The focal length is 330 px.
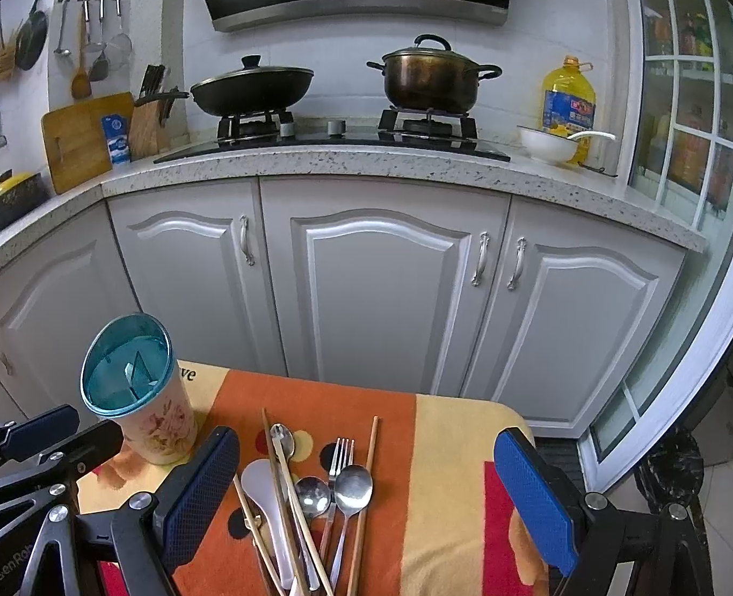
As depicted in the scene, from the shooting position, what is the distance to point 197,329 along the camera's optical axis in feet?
2.632

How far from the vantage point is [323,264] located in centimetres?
64.0

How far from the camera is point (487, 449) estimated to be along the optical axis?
343mm

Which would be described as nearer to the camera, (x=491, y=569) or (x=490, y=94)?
(x=491, y=569)

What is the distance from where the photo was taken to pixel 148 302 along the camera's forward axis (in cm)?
78.2

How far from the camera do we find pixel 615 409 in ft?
2.429

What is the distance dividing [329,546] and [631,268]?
0.704 m

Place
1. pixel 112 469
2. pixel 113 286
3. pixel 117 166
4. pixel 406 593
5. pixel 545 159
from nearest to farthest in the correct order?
pixel 406 593, pixel 112 469, pixel 545 159, pixel 113 286, pixel 117 166

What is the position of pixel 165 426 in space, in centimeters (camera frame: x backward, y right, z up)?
(-27.7, -20.9, -12.6)

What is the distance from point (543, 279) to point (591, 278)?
110mm

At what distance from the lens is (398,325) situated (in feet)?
2.271

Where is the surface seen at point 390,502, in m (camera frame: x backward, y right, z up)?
(-0.290, 0.025, -0.205)

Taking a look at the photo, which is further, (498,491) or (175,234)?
(175,234)

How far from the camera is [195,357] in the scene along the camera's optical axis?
875 mm

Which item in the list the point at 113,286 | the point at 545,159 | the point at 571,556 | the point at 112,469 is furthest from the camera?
the point at 113,286

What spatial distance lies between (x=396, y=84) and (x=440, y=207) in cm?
35.7

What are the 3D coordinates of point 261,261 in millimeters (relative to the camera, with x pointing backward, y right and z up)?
(-658, -214, 78)

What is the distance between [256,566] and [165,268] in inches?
27.74

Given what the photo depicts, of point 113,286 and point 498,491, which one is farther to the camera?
point 113,286

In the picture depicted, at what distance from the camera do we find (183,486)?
0.230 ft

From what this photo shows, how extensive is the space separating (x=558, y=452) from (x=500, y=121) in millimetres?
1068

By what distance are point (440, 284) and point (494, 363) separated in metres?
0.246

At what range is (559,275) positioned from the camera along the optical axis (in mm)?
564
